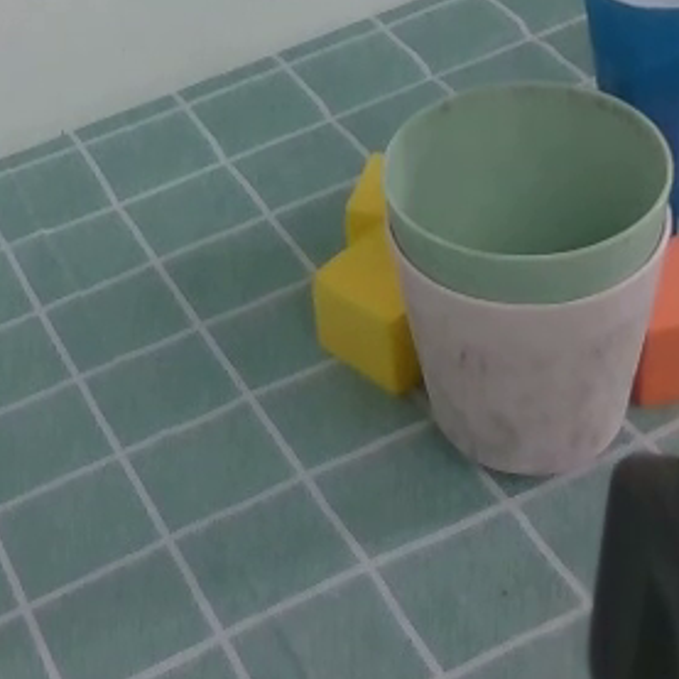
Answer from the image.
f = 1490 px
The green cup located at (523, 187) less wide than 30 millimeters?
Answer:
No.
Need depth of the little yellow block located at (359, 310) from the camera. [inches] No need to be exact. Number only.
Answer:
20
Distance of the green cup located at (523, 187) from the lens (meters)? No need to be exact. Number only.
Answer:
0.47
